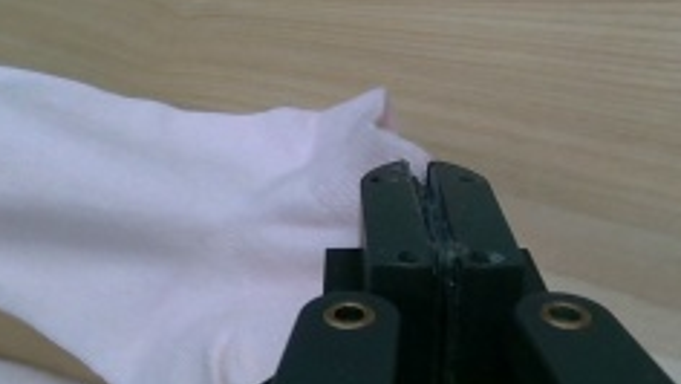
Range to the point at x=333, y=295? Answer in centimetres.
7 cm.
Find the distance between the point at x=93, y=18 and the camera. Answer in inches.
12 in.
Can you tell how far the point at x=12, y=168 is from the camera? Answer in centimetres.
14 cm.
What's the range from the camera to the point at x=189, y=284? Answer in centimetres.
14 cm.
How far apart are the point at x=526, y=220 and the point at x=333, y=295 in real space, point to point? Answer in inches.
4 in.
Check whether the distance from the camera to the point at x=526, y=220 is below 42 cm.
Yes.
